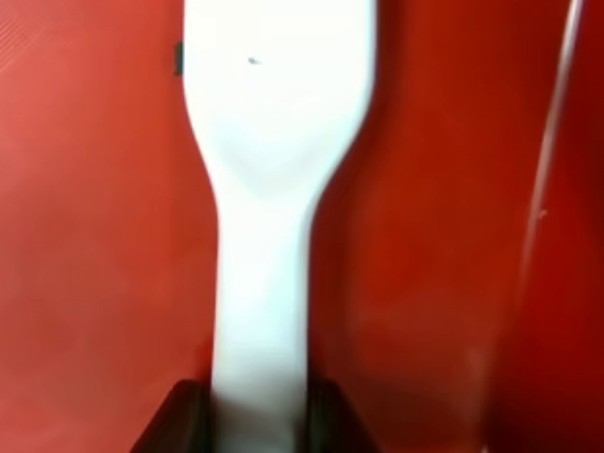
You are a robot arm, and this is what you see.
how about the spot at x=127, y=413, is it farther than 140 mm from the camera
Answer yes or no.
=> No
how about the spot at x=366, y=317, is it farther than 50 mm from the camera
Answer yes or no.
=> Yes
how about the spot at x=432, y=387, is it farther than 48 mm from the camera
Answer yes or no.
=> Yes
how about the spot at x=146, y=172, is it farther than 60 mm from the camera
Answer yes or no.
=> Yes
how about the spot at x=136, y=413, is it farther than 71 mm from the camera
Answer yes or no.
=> Yes
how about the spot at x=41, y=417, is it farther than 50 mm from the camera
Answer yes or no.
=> Yes
